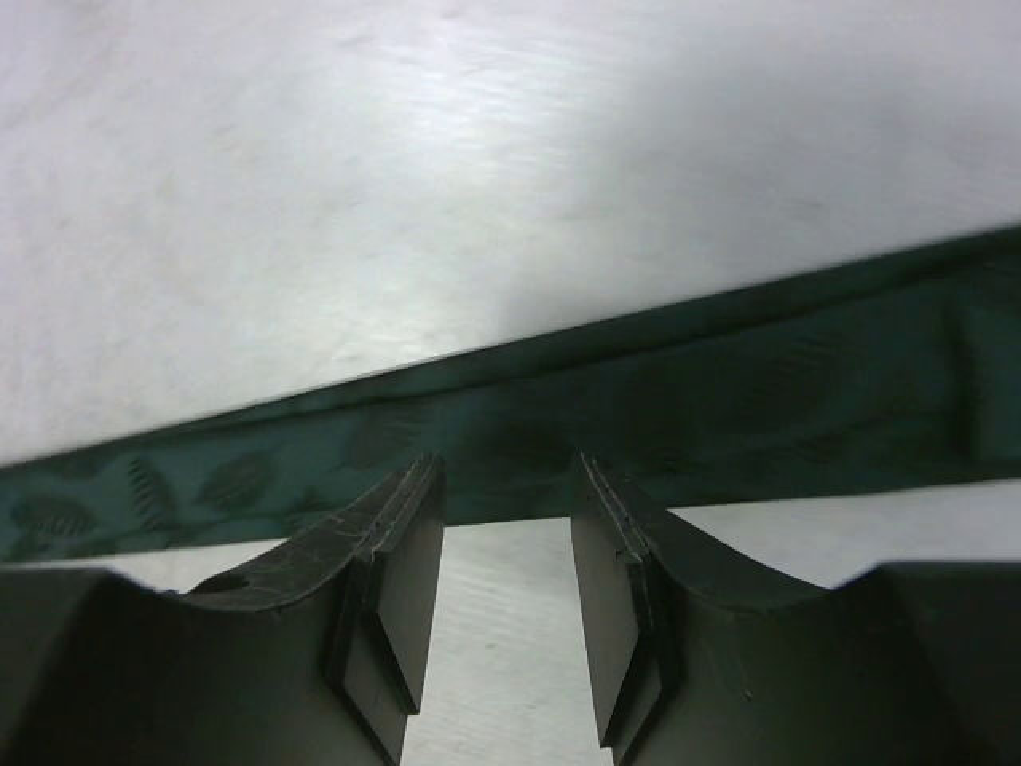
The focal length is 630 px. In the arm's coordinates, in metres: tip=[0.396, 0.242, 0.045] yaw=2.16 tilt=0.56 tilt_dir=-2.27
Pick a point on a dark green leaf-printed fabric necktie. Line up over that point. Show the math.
Dark green leaf-printed fabric necktie: pixel (867, 375)
Spot straight below the gripper: (514, 412)
Offset right in the picture: about 0.090 m
Offset up in the picture: about 0.017 m
Picture right, in the arm's axes = (cos(yaw), sin(yaw)) = (cos(2.16), sin(2.16)) = (-0.556, 0.831)
Picture up, in the arm's axes = (-sin(yaw), cos(yaw)) = (-0.831, -0.556)
Move = offset right * picture right + offset up * picture up = 0.090 * (-0.556, 0.831) + 0.017 * (-0.831, -0.556) = (-0.064, 0.065) m
Target = tip + move = (0.396, 0.242) + (-0.064, 0.065) = (0.332, 0.307) m
Distance to move = sqrt((-0.064)^2 + 0.065^2) = 0.091 m
Lined up to begin with (within 0.02 m)? 0.091 >= 0.02, so no
